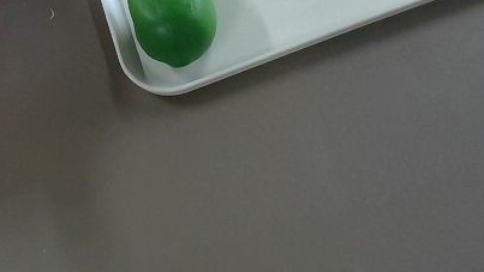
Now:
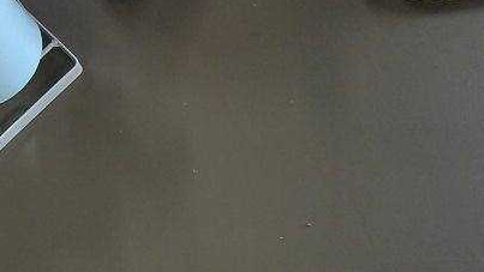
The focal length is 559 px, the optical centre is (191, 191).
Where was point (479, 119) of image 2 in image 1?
[272, 224]
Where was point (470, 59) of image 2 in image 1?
[249, 151]
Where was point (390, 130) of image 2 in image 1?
[165, 261]
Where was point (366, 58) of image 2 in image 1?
[126, 177]
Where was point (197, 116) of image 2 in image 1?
out of view
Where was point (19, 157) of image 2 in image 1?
out of view
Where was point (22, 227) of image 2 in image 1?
out of view
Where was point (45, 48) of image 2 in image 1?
out of view
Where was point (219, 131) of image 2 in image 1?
out of view
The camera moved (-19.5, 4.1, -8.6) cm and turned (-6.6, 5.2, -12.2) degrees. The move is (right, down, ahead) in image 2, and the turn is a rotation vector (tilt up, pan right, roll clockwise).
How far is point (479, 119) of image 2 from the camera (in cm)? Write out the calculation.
Same point in image 1: (272, 224)
Lens distortion: small
Without the rotation = (272, 224) rotated by (6.6, -5.2, 12.2) degrees = (219, 171)
Disparity in x = 219 - 479 = -260 px
Pixels from centre = 219 - 191 = 28 px
Depth = (focal length × move right - pixels from centre × move ahead) / disparity = (559 × (-19.5) - 28 × (-8.6)) / (-260) = (-10900.5 - (-240.8)) / (-260) = -10659.7 / (-260) = 41.0 cm
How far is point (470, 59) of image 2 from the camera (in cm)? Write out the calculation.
Same point in image 1: (249, 151)
Lens distortion: small
Without the rotation = (249, 151) rotated by (6.6, -5.2, 12.2) degrees = (213, 94)
Disparity in x = 213 - 470 = -257 px
Pixels from centre = 213 - 191 = 22 px
Depth = (focal length × move right - pixels from centre × move ahead) / disparity = (559 × (-19.5) - 22 × (-8.6)) / (-257) = (-10900.5 - (-189.2)) / (-257) = -10711.3 / (-257) = 41.7 cm
